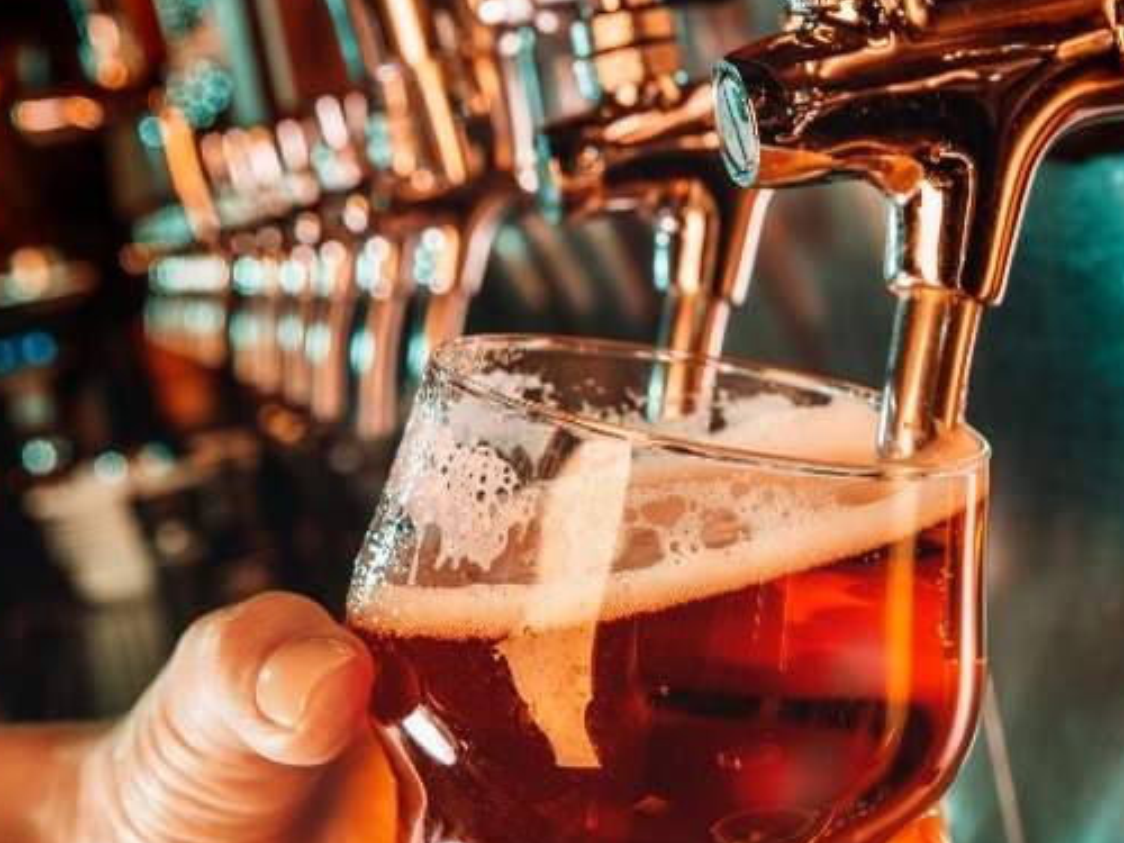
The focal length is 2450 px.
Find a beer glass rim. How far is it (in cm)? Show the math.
Position in the image: (684, 441)
Opposite edges: (432, 356), (985, 464)
Size in pixels = √((985 − 432)² + (464 − 356)²) = 563 px
Physical size ≈ 7.4 cm
Distance = focal length × physical size / size in pixels = 2450 × 7.4 / 563 = 32.2 cm
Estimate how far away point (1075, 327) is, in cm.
45.1
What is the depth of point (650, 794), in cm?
32.6
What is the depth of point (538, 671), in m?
0.326
